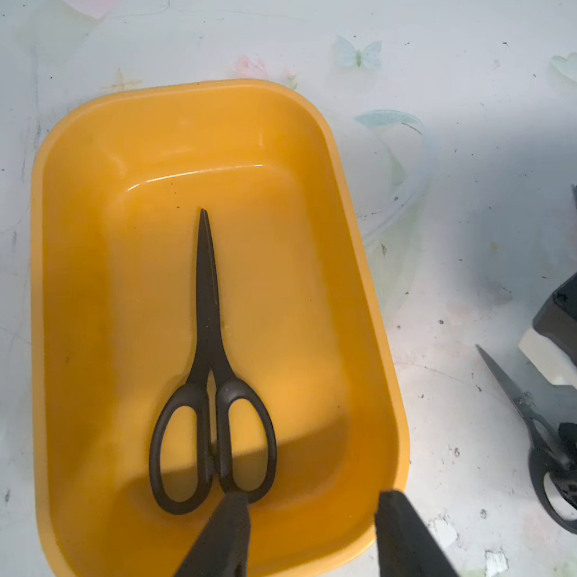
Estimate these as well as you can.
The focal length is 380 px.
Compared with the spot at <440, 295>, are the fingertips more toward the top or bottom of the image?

Bottom

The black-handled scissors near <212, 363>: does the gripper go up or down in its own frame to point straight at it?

Down

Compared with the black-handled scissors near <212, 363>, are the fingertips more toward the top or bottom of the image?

Bottom

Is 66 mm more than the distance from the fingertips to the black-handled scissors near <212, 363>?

No

